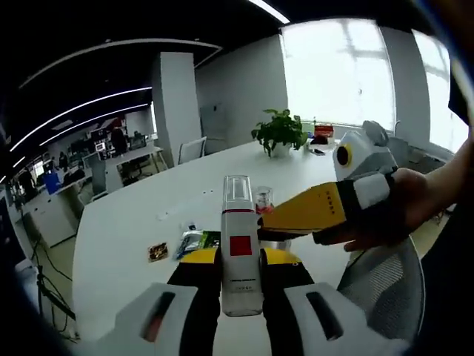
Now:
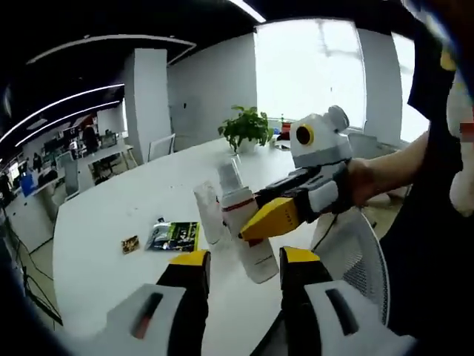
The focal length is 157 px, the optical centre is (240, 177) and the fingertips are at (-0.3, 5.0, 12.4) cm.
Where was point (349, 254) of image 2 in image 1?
[386, 273]
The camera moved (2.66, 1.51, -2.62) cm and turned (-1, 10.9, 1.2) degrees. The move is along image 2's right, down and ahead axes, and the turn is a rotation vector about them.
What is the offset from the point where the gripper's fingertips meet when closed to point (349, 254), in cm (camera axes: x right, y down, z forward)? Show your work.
Same point in image 1: (386, 273)
Lens distortion: too large to triangulate
Depth by eye: about 20.8 cm
Right of the camera: about 19.6 cm
Down from the camera: about 13.9 cm
Offset = (right, down, depth) - fingertips = (19.6, 13.9, 20.8) - (-0.3, 5.0, 12.4) = (19.9, 8.9, 8.4) cm
Is that point where the fingertips would close? no
